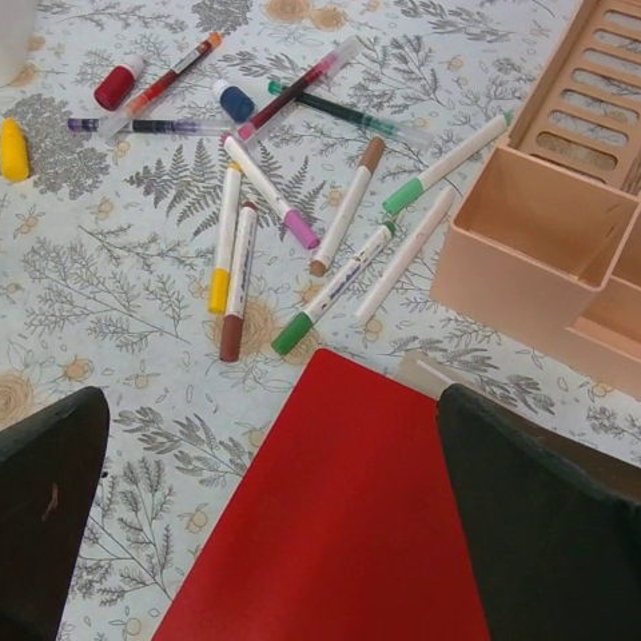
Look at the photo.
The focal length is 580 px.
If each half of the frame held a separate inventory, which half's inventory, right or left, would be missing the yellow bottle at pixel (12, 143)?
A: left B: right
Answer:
B
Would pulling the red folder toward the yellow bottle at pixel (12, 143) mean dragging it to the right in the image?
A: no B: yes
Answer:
A
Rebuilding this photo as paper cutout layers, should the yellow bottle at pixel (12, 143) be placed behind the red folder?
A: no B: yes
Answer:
B
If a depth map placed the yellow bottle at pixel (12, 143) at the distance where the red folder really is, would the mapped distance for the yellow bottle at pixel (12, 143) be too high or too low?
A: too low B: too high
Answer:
A
